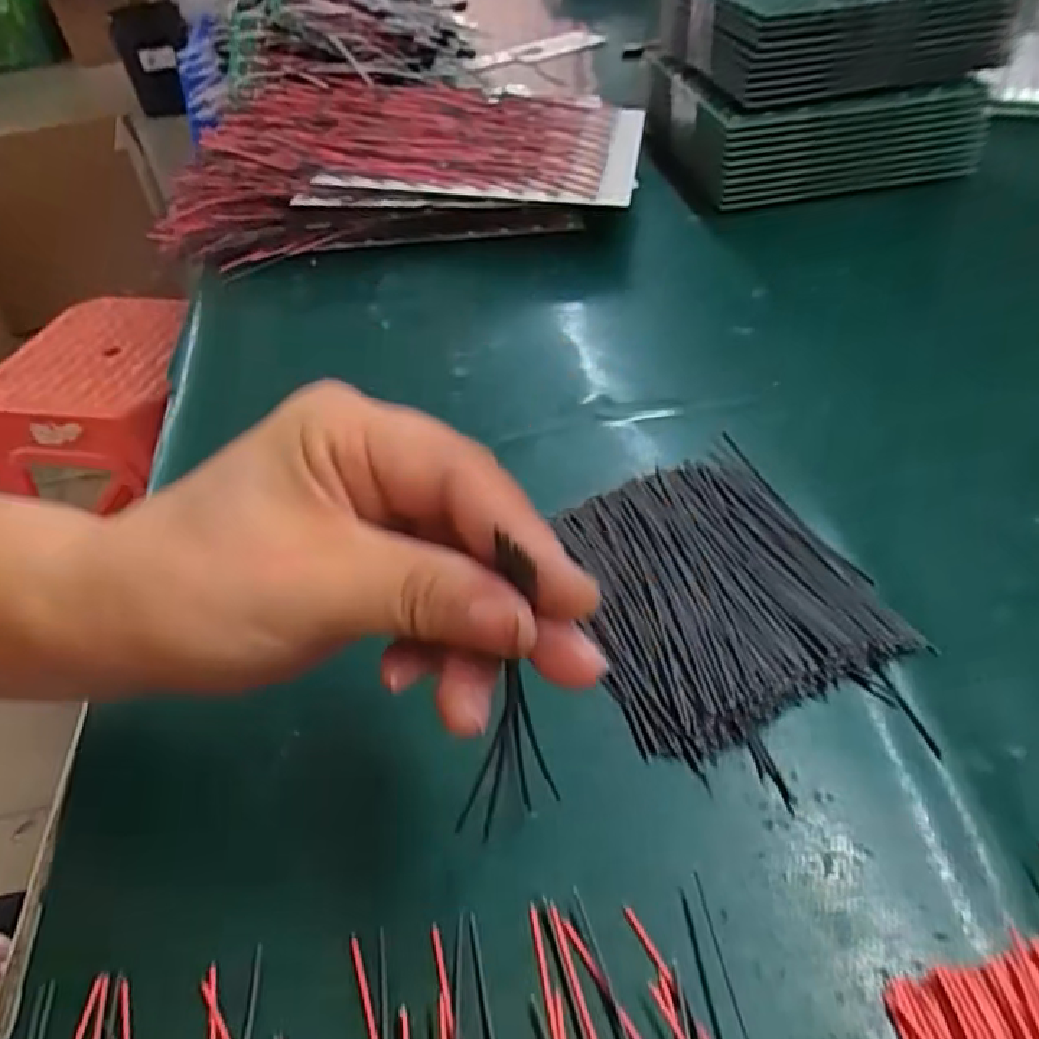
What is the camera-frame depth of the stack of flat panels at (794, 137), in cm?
63.4
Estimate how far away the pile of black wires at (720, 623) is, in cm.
31.5
